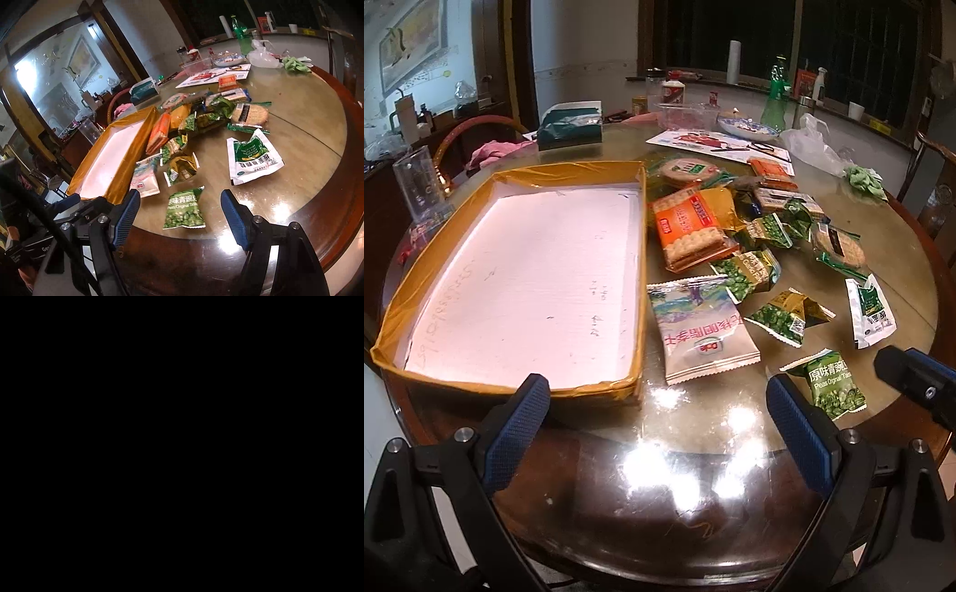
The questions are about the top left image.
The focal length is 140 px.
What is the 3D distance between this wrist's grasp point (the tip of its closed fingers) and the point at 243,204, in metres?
0.107

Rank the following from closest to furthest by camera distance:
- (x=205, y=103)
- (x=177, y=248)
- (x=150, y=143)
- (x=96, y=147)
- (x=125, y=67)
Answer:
1. (x=177, y=248)
2. (x=150, y=143)
3. (x=205, y=103)
4. (x=96, y=147)
5. (x=125, y=67)

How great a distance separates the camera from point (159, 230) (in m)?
0.204

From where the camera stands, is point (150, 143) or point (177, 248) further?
point (150, 143)

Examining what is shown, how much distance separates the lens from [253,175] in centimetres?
16.4

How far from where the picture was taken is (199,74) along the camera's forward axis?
0.620 m

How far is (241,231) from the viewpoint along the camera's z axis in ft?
0.227

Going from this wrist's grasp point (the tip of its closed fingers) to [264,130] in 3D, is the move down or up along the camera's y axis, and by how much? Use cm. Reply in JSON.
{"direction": "up", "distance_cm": 7.6}

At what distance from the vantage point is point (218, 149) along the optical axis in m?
0.270

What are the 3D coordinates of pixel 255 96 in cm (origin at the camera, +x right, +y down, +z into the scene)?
(21.7, -16.5, 33.5)

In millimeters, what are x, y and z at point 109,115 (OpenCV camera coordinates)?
(-770, -413, 1336)

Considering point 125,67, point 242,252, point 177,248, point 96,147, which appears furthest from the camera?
point 125,67

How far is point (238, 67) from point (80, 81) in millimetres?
3774

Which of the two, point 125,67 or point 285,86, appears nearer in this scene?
point 285,86

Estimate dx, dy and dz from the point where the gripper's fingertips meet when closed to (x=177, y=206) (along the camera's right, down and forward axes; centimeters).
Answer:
(-0.5, 2.8, 3.4)

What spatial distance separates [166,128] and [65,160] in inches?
53.17

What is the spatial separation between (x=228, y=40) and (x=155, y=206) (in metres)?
1.715

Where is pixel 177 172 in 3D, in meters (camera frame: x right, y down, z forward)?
(-0.003, 0.026, 0.195)

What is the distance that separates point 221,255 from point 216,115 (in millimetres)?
255

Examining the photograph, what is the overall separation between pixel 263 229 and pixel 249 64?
2.266 ft

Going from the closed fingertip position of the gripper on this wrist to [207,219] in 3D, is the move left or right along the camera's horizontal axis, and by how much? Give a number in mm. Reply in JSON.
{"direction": "right", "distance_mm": 38}

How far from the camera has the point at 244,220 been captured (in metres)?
0.073

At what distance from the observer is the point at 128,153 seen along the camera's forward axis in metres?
0.276

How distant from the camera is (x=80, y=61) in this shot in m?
2.089

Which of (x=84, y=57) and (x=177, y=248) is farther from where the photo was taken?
(x=84, y=57)

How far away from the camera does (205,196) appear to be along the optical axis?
0.215 meters

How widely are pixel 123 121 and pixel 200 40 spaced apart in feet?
5.266
